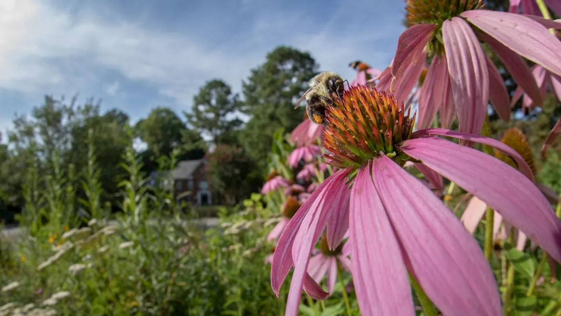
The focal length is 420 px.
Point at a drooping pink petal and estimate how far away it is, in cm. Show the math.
Pixel: (437, 244)
Edge pixels: (378, 158), (484, 314)
Apparent size = sqrt((484 - 378)^2 + (314 - 158)^2) = 189 px
Physical size ≈ 4.8 cm
Depth = focal length * physical size / apparent size = 420 * 4.8 / 189 = 10.7 cm
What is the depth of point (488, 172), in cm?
11.5
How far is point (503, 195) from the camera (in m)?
0.111
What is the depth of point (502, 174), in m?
0.114
